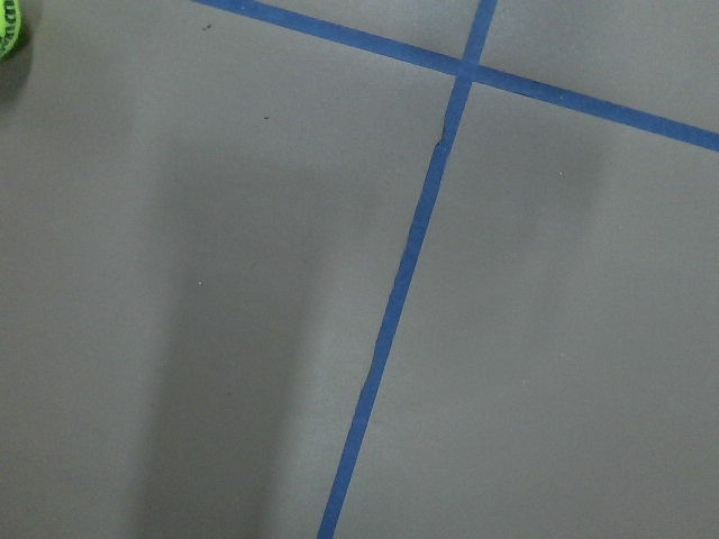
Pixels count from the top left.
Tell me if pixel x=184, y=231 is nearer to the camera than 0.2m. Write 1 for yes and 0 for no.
0
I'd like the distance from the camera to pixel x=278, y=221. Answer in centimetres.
About 32.5cm.
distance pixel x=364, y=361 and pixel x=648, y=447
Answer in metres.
I get 0.187m.
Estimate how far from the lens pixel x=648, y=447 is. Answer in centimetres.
32.7cm or so.
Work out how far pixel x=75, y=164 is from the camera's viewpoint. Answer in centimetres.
32.7cm or so.
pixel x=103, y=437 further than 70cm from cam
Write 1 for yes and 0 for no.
0
